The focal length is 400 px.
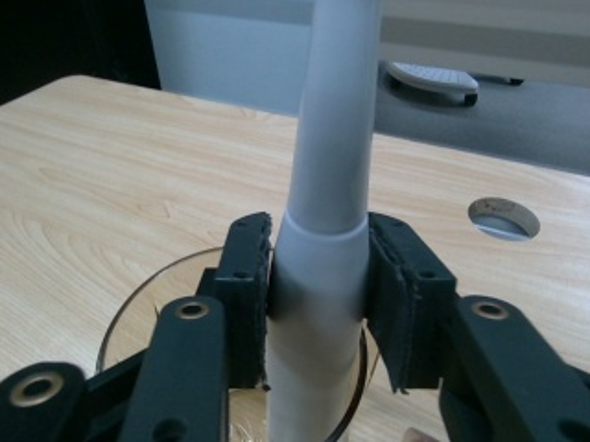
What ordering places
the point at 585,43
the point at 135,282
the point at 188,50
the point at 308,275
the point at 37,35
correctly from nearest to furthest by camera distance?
the point at 308,275 → the point at 135,282 → the point at 585,43 → the point at 37,35 → the point at 188,50

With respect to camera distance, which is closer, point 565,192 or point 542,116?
point 565,192

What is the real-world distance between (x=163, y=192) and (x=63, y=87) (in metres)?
0.29

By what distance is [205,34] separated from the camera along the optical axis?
4.592 feet

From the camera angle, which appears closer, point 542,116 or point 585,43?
point 585,43

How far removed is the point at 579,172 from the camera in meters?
1.32

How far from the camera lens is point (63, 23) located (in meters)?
1.21

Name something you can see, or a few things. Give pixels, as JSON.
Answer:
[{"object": "toothbrush handle", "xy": [330, 155]}, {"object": "clear amber cup", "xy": [129, 319]}]

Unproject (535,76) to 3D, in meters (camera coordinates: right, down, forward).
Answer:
(0.670, -0.404, 1.134)

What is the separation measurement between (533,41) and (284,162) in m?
1.06

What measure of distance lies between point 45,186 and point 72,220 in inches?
2.49

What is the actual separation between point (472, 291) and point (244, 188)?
189 millimetres

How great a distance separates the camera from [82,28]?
1253 millimetres

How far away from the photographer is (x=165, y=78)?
1579 mm

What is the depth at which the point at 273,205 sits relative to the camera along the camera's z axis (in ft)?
1.05

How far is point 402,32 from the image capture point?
120.7cm

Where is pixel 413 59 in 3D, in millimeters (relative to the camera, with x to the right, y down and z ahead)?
(366, -499, 1247)

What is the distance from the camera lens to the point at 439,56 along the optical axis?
121.0cm
